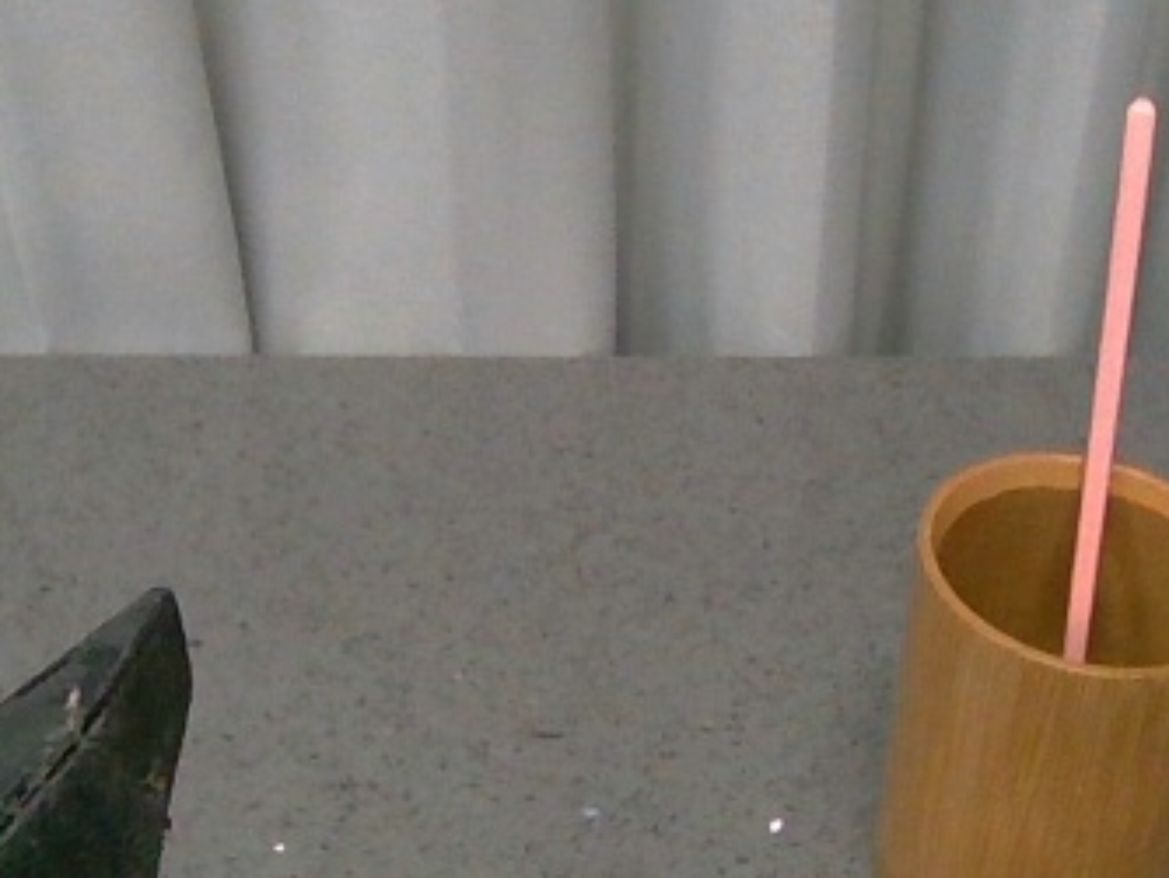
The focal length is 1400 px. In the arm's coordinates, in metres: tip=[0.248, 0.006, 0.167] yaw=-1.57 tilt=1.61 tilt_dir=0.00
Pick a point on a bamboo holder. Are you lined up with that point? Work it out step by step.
Bamboo holder: pixel (1044, 778)
Going straight down, the gripper lands: below the image
Error right in the image: about 0.086 m
Error up in the image: about 0.159 m
Image right, in the arm's axes = (cos(yaw), sin(yaw)) = (cos(-1.57), sin(-1.57)) = (0.001, -1.000)
Image up, in the arm's axes = (-sin(yaw), cos(yaw)) = (1.000, 0.001)
Move = error right * image right + error up * image up = 0.086 * (0.001, -1.000) + 0.159 * (1.000, 0.001) = (0.159, -0.086) m
New position = tip + move = (0.248, 0.006) + (0.159, -0.086) = (0.407, -0.080) m
Distance to move = sqrt(0.159^2 + (-0.086)^2) = 0.181 m
Lined up (within 0.02 m)? 0.181 >= 0.02, so no
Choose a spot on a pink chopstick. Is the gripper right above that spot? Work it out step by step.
Pink chopstick: pixel (1135, 155)
Going straight down, the gripper lands: below the image
Error right in the image: about 0.123 m
Error up in the image: about 0.259 m
Image right, in the arm's axes = (cos(yaw), sin(yaw)) = (cos(-1.57), sin(-1.57)) = (0.001, -1.000)
Image up, in the arm's axes = (-sin(yaw), cos(yaw)) = (1.000, 0.001)
Move = error right * image right + error up * image up = 0.123 * (0.001, -1.000) + 0.259 * (1.000, 0.001) = (0.259, -0.123) m
New position = tip + move = (0.248, 0.006) + (0.259, -0.123) = (0.507, -0.117) m
Distance to move = sqrt(0.259^2 + (-0.123)^2) = 0.287 m
Lined up (within 0.02 m)? 0.287 >= 0.02, so no
